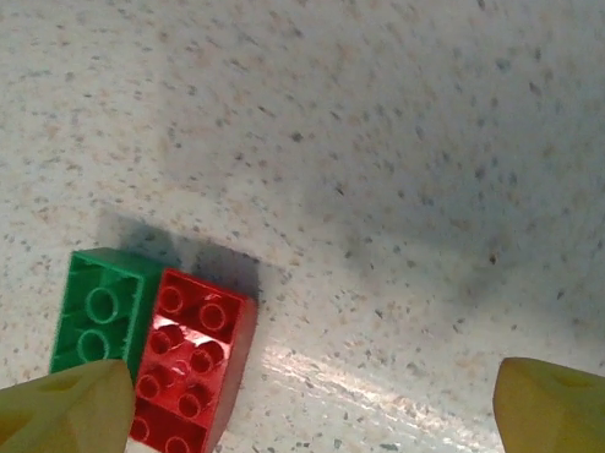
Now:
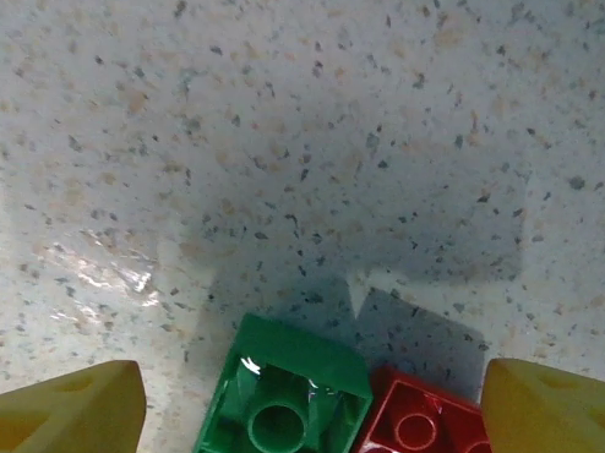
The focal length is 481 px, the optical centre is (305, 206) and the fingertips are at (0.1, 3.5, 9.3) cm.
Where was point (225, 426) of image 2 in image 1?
[74, 305]
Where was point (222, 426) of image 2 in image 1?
[73, 305]
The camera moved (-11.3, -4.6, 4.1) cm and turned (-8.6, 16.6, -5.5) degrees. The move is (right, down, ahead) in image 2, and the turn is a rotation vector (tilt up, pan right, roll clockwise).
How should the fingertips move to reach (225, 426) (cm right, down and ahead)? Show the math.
In image 1: (74, 305)
Lens distortion: small
Without the rotation = (74, 305) rotated by (8.6, -16.6, 5.5) degrees = (-132, 210)
Parallax in x = -132 − 225 = -357 px
Pixels from centre = -132 − 305 = -437 px
Depth = (focal length × move right − pixels from centre × move ahead) / parallax = (481 × (-11.3) − (-437) × 4.1) / (-357) = (-5435.3 − (-1791.7)) / (-357) = -3643.6 / (-357) = 10.2 cm
Right of the camera = (x − centre x) × depth / focal length = (225 − 305) × 10.2 / 481 = -1.7 cm
Down from the camera = (y − centre y) × depth / focal length = (426 − 206) × 10.2 / 481 = 4.7 cm
From the fingertips = (right, down, depth) − fingertips = (-1.7, 4.7, 10.2) − (0.1, 3.5, 9.3) = (-1.8, 1.2, 0.9) cm
Between the fingers? maybe
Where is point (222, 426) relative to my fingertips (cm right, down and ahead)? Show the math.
In image 1: (73, 305)
Lens distortion: small
Without the rotation = (73, 305) rotated by (8.6, -16.6, 5.5) degrees = (-134, 210)
Parallax in x = -134 − 222 = -356 px
Pixels from centre = -134 − 305 = -439 px
Depth = (focal length × move right − pixels from centre × move ahead) / parallax = (481 × (-11.3) − (-439) × 4.1) / (-356) = (-5435.3 − (-1799.9)) / (-356) = -3635.4 / (-356) = 10.2 cm
Right of the camera = (x − centre x) × depth / focal length = (222 − 305) × 10.2 / 481 = -1.8 cm
Down from the camera = (y − centre y) × depth / focal length = (426 − 206) × 10.2 / 481 = 4.7 cm
From the fingertips = (right, down, depth) − fingertips = (-1.8, 4.7, 10.2) − (0.1, 3.5, 9.3) = (-1.9, 1.2, 0.9) cm
Between the fingers? maybe
